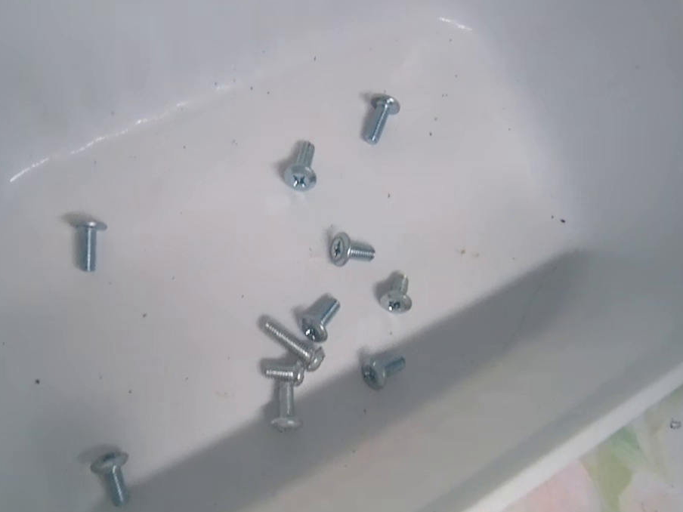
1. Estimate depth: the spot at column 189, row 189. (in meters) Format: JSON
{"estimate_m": 0.182}
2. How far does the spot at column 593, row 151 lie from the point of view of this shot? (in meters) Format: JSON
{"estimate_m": 0.215}
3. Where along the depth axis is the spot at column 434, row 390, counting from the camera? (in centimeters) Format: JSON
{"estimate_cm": 19.7}
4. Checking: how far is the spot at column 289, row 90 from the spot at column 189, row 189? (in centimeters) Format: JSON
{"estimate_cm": 5.3}
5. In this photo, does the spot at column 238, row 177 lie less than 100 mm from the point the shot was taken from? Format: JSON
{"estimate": false}
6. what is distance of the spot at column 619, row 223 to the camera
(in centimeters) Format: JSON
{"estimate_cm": 21.4}
